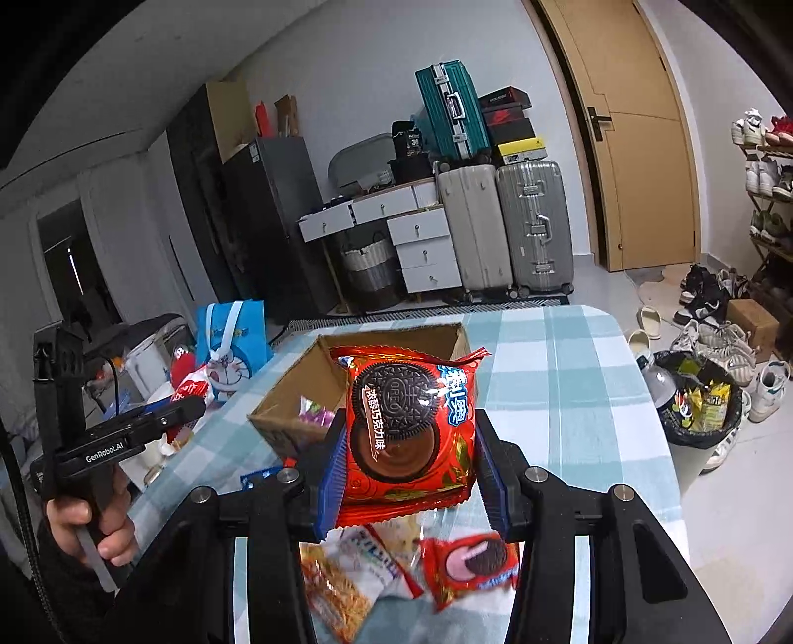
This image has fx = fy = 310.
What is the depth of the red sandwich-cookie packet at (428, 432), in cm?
10.5
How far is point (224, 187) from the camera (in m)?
2.504
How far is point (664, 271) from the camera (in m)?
1.722
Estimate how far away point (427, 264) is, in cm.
204.1
